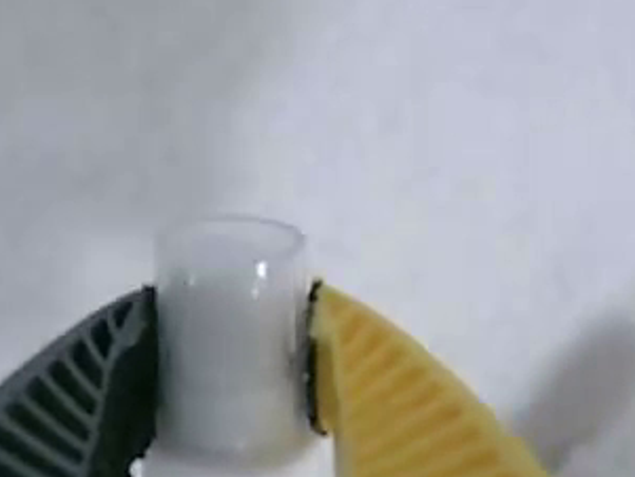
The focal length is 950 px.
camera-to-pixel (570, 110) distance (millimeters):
154
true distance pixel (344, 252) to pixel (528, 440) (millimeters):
49
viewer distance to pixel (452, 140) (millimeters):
152
